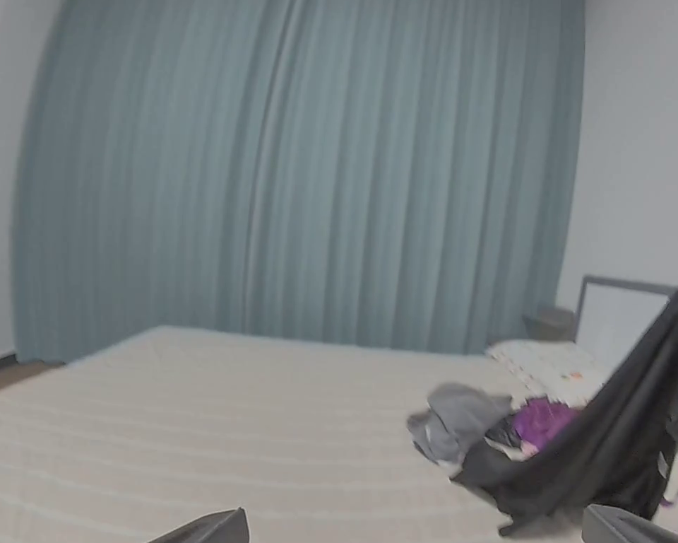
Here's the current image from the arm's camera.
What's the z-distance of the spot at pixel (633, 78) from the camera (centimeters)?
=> Roughly 130.8 cm from the viewpoint.
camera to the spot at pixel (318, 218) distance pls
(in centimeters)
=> The depth is 188.4 cm.
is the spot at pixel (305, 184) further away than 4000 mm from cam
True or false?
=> False.
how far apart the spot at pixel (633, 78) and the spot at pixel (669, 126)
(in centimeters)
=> Best guess: 41.8 cm.
